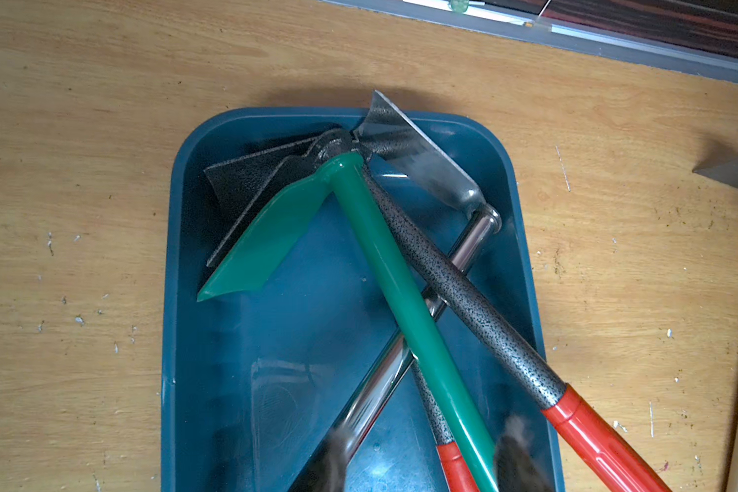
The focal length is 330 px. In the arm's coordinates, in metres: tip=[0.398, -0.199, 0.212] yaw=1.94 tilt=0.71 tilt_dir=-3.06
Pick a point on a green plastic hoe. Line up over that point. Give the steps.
Green plastic hoe: pixel (390, 283)
Spot straight below the gripper: (365, 387)
Offset right in the image ≈ 0.012 m
Offset up in the image ≈ 0.062 m
Image right, in the arm's axes = (cos(yaw), sin(yaw)) = (cos(1.94), sin(1.94)) = (-0.361, 0.933)
Image up, in the arm's axes = (-sin(yaw), cos(yaw)) = (-0.933, -0.361)
Move = offset right × image right + offset up × image up = 0.012 × (-0.361, 0.933) + 0.062 × (-0.933, -0.361) = (-0.062, -0.011) m
New position = tip + move = (0.398, -0.199) + (-0.062, -0.011) = (0.336, -0.210) m
Distance to move = √((-0.062)² + (-0.011)²) = 0.063 m
Lined up before moving (within 0.02 m)? 0.063 ≥ 0.02, so no
